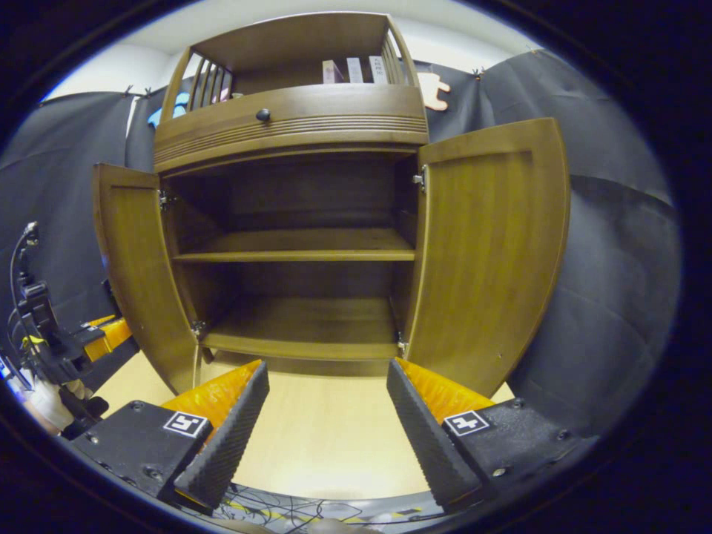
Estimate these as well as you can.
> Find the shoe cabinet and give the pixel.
x=294, y=133
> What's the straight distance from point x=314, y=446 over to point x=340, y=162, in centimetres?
89.2 cm
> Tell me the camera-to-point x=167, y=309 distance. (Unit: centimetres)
41.1 cm
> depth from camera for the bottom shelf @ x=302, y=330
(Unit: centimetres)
66.0 cm
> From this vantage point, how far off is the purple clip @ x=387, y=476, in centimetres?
The camera can't see the purple clip from here.
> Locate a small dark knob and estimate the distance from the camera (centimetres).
x=262, y=115, 32.0 cm
